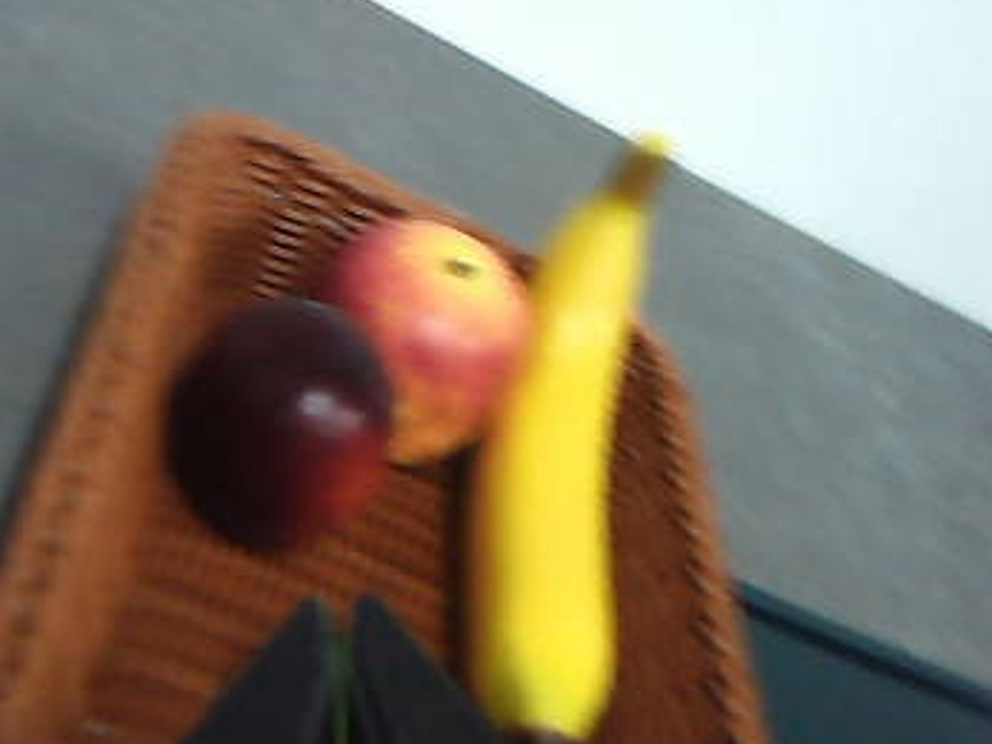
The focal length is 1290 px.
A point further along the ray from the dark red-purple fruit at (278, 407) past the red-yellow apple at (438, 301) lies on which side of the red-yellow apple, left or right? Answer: right
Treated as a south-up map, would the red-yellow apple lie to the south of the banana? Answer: yes
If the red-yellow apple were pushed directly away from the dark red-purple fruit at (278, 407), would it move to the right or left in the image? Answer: right
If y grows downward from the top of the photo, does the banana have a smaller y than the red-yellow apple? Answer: no
